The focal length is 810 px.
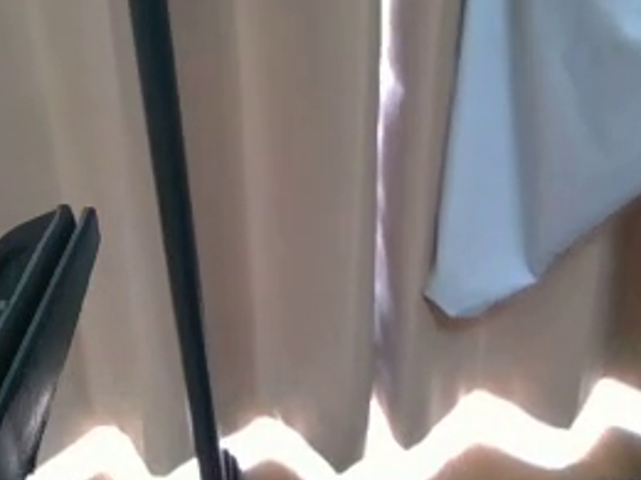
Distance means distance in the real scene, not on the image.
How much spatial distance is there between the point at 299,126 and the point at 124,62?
0.515 feet

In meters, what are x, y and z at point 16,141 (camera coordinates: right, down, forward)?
(-0.265, -0.085, 0.702)

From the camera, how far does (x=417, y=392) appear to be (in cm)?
88.7

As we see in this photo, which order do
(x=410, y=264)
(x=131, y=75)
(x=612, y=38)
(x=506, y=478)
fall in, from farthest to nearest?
1. (x=506, y=478)
2. (x=410, y=264)
3. (x=131, y=75)
4. (x=612, y=38)

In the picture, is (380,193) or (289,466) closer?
(380,193)

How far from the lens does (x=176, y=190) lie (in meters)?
0.508

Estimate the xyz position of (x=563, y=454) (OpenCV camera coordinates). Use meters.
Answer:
(0.285, 0.253, 0.937)

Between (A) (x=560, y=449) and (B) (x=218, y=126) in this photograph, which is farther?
(A) (x=560, y=449)

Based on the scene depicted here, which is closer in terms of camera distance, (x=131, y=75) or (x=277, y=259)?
(x=131, y=75)

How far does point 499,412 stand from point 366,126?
1.478 ft

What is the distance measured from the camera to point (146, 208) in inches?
28.93

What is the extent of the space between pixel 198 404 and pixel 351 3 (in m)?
0.332

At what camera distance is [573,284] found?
79.7cm

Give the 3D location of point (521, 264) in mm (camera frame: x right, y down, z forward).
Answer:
(181, 23, 726)

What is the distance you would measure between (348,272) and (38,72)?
326 mm

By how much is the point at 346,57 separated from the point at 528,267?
0.823ft

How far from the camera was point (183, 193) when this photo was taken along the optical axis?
0.512 meters

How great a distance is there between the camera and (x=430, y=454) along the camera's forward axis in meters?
0.939

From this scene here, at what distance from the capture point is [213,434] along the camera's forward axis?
25.12 inches

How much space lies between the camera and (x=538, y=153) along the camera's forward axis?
2.082 ft

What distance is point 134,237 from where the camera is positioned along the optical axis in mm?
746

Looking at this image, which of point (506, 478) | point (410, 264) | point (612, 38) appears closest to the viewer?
point (612, 38)

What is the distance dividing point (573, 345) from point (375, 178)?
30.7 cm
